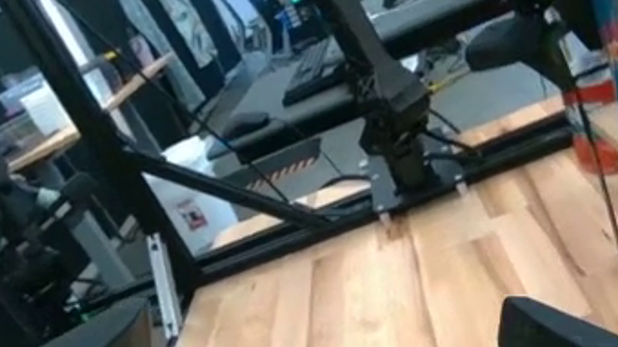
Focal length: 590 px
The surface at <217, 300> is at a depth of thirty-two inches.
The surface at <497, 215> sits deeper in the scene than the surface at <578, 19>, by four inches.
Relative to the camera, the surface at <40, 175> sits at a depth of one hundred two inches.
